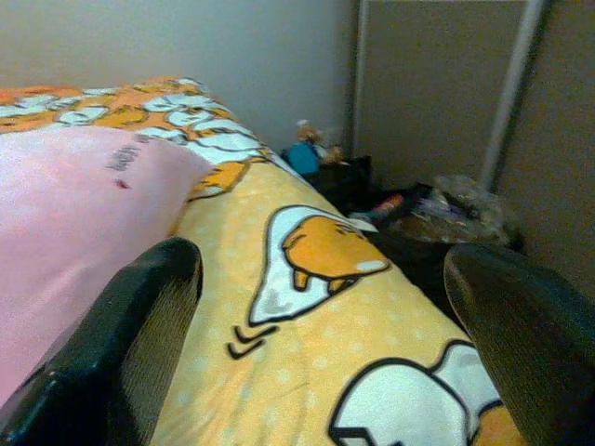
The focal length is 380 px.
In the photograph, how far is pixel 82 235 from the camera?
237 mm

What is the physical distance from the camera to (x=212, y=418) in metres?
0.25

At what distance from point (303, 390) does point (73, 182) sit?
8.69 inches

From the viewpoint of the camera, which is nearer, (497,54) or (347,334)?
(347,334)

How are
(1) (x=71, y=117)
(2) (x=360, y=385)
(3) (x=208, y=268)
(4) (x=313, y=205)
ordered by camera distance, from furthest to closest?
(1) (x=71, y=117) > (4) (x=313, y=205) > (3) (x=208, y=268) > (2) (x=360, y=385)

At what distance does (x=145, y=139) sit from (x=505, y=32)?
90.5 cm

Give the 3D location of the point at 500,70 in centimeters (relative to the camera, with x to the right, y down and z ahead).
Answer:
(50.1, -37.0, 92.0)

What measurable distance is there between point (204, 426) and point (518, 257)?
0.762 ft

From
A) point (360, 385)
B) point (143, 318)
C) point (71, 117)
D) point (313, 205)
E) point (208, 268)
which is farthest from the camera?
point (71, 117)

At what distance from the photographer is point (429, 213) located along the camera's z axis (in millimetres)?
1018

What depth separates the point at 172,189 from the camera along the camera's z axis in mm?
355

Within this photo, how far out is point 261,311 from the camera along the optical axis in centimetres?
32.3

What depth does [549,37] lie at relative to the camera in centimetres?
82.8

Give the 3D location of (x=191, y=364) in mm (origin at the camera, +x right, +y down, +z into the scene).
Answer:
(-79, 108, 280)

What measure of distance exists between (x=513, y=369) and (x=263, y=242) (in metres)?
0.33

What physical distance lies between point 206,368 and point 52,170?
0.18m

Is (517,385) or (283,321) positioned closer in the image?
(517,385)

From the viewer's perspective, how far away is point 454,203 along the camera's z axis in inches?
39.59

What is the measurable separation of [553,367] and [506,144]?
1061 mm

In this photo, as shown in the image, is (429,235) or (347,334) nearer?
(347,334)

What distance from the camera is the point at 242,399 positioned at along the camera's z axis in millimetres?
260

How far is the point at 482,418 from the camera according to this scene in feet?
0.94

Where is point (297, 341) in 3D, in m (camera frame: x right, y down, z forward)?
(0.000, 0.096, 0.297)
